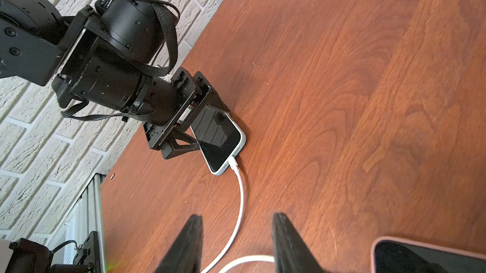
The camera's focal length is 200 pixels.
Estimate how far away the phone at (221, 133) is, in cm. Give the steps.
Physical size ≈ 7.3 cm
Edge pixels: (201, 150), (235, 123)
Size in the image = √((235 - 201)² + (150 - 123)²) = 43 px
Distance = focal length · physical size / size in the image = 200 · 7.3 / 43 = 34.0 cm
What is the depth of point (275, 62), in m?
0.346
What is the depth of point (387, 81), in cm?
21.5
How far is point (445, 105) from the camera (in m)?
0.175
